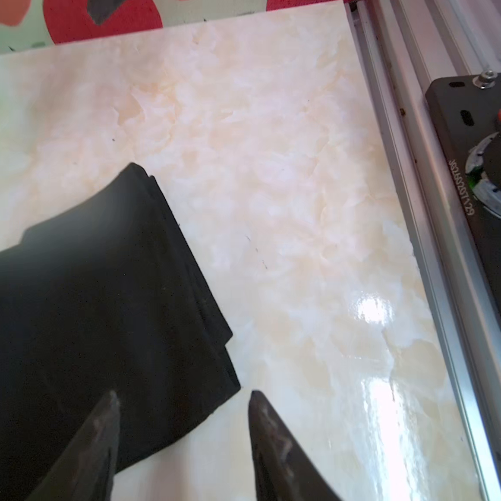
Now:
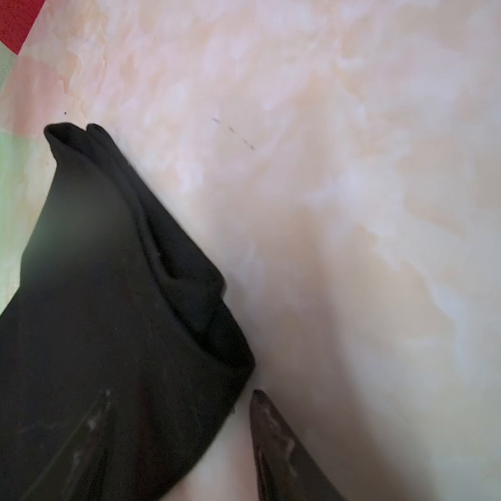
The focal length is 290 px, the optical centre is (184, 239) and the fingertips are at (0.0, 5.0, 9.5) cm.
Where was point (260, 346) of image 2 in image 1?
[242, 378]
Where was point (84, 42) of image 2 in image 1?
[153, 106]
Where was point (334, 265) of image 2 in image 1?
[293, 350]
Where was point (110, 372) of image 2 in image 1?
[119, 365]
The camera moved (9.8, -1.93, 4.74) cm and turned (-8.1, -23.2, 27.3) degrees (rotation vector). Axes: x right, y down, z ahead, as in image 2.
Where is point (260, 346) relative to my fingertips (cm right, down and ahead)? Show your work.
In image 1: (242, 378)
Lens distortion: small
Without the rotation = (242, 378) rotated by (8.1, 23.2, -27.3) degrees = (435, 278)
Parallax in x = 435 - 260 = 175 px
Pixels from centre = 435 - 184 = 251 px
Depth = (focal length * move right - pixels from centre * move ahead) / parallax = (290 * 9.8 - 251 * 4.74) / 175 = (2842 - 1189.74) / 175 = 1652.26 / 175 = 9.4 cm
Right of the camera ≈ 2.5 cm
Down from the camera ≈ 3.3 cm
Offset = (right, down, depth) - fingertips = (2.5, 3.3, 9.4) - (0.0, 5.0, 9.5) = (2.5, -1.7, -0.1) cm
Between the fingers? maybe
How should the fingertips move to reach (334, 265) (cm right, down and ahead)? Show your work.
In image 1: (293, 350)
Lens distortion: small
Without the rotation = (293, 350) rotated by (8.1, 23.2, -27.3) degrees = (496, 222)
Parallax in x = 496 - 334 = 162 px
Pixels from centre = 496 - 184 = 312 px
Depth = (focal length * move right - pixels from centre * move ahead) / parallax = (290 * 9.8 - 312 * 4.74) / 162 = (2842 - 1478.88) / 162 = 1363.12 / 162 = 8.4 cm
Right of the camera = (x - centre x) * depth / focal length = (334 - 184) * 8.4 / 290 = 4.3 cm
Down from the camera = (y - centre y) * depth / focal length = (265 - 239) * 8.4 / 290 = 0.8 cm
Offset = (right, down, depth) - fingertips = (4.3, 0.8, 8.4) - (0.0, 5.0, 9.5) = (4.3, -4.2, -1.1) cm
Between the fingers? no
